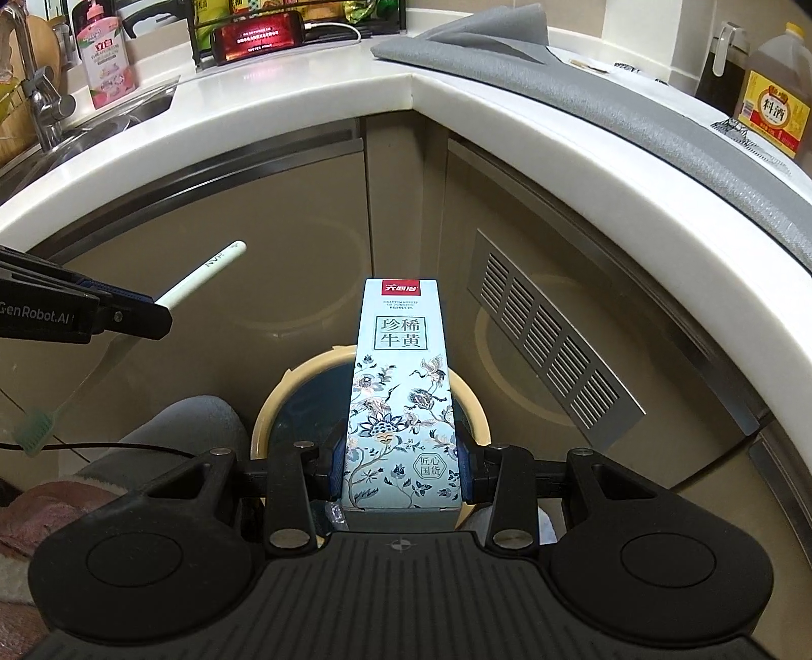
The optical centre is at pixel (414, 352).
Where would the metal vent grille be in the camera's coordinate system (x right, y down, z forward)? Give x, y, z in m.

[0.123, 0.008, 0.316]

